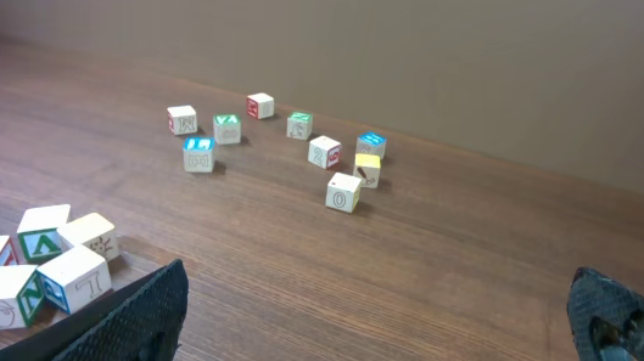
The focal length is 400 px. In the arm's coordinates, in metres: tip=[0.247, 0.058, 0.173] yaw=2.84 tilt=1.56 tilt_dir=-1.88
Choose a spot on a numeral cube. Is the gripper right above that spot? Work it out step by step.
Numeral cube: at (88, 232)
Spot straight below the gripper: below the picture
Error right in the picture ≈ -0.206 m
Error up in the picture ≈ 0.176 m
Picture right, in the arm's axes = (cos(yaw), sin(yaw)) = (cos(2.84), sin(2.84)) = (-0.955, 0.297)
Picture up, in the arm's axes = (-sin(yaw), cos(yaw)) = (-0.297, -0.955)
Move = error right × picture right + error up × picture up = -0.206 × (-0.955, 0.297) + 0.176 × (-0.297, -0.955) = (0.144, -0.229) m
Goal = tip + move = (0.247, 0.058) + (0.144, -0.229) = (0.391, -0.171) m
Distance to move = √(0.144² + (-0.229)²) = 0.271 m
Lined up (within 0.02 m)? 0.271 ≥ 0.02, so no
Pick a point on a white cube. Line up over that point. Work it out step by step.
White cube: at (74, 275)
Spot straight below the gripper: below the picture
Error right in the picture ≈ -0.189 m
Error up in the picture ≈ 0.134 m
Picture right, in the arm's axes = (cos(yaw), sin(yaw)) = (cos(2.84), sin(2.84)) = (-0.955, 0.297)
Picture up, in the arm's axes = (-sin(yaw), cos(yaw)) = (-0.297, -0.955)
Move = error right × picture right + error up × picture up = -0.189 × (-0.955, 0.297) + 0.134 × (-0.297, -0.955) = (0.141, -0.184) m
Goal = tip + move = (0.247, 0.058) + (0.141, -0.184) = (0.388, -0.126) m
Distance to move = √(0.141² + (-0.184)²) = 0.232 m
Lined up before moving (within 0.02 m)? 0.232 ≥ 0.02, so no
